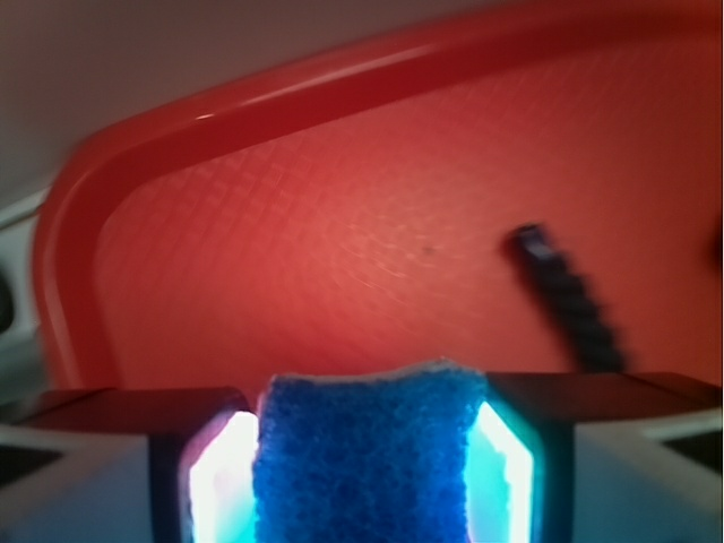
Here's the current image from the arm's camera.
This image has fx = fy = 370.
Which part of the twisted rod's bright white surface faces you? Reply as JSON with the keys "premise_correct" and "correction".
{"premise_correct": false, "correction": "The twisted rod is black or very dark, not bright white."}

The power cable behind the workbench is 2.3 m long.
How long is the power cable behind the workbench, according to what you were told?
The power cable is 2.3 m long.

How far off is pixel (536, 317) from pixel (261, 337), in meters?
around 0.122 metres

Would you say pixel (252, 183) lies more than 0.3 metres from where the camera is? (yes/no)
no

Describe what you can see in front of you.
A blue, sponge-like block is between my gripper's jaws, with bright light glowing on both sides of it. Behind it is a red tray with a raised rim and a textured floor. A dark, twisted rod lies on the tray, and part of another dark thing shows at the right edge.

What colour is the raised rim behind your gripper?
Red.

